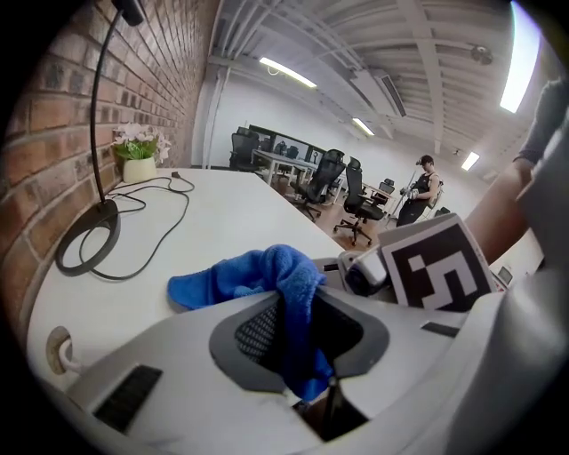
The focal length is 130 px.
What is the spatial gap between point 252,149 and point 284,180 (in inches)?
50.36

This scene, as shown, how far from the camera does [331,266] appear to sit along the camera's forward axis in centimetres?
11.9

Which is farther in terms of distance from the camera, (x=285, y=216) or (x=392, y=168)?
(x=392, y=168)

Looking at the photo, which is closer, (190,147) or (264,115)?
(190,147)

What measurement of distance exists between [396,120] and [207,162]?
204.09 inches

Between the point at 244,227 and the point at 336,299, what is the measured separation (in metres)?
0.246

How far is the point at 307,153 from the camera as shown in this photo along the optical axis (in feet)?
13.403

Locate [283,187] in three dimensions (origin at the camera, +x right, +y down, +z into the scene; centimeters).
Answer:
(-30.0, -84.8, 321.4)

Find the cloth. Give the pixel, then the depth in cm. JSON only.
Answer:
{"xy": [293, 303], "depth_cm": 8.2}

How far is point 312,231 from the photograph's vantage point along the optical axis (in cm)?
34.7

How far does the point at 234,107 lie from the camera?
244.6cm

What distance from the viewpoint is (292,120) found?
3312mm

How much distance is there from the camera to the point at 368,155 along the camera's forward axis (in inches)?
165.35

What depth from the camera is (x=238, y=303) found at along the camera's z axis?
7.0cm

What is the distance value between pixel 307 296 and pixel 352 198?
6.461ft

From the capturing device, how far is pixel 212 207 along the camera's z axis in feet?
1.002

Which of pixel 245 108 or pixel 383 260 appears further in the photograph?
pixel 245 108

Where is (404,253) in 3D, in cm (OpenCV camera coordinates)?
(6.9, 2.0, 7.0)
